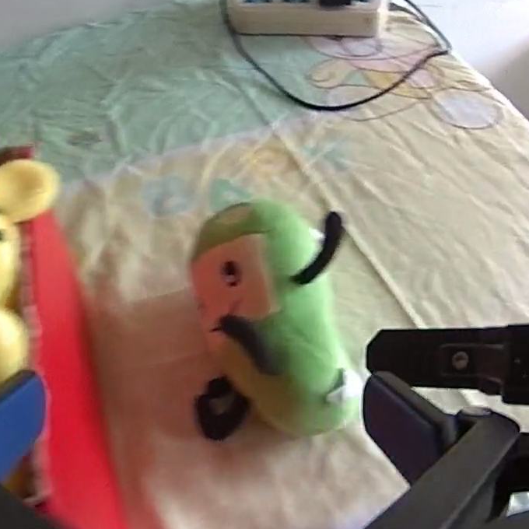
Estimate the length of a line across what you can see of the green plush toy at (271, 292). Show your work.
Real size ≈ 12.1 cm
Edge pixels: (267, 200), (278, 431)
Apparent size = √((278 - 267)² + (431 - 200)²) = 231 px
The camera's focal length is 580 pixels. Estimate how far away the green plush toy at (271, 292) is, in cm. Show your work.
Depth = focal length · real size / apparent size = 580 · 12.1 / 231 = 30.4 cm
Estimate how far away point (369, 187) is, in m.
0.425
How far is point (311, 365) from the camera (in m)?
0.271
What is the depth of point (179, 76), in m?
0.555
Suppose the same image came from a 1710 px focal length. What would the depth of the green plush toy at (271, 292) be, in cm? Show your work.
Depth = focal length · real size / apparent size = 1710 · 12.1 / 231 = 89.6 cm
